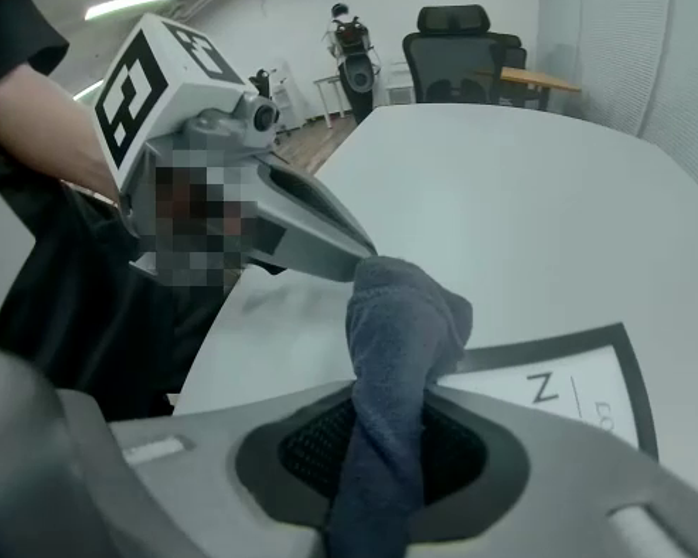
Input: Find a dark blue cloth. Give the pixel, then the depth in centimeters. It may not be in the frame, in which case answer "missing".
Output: column 399, row 332, 9.6 cm
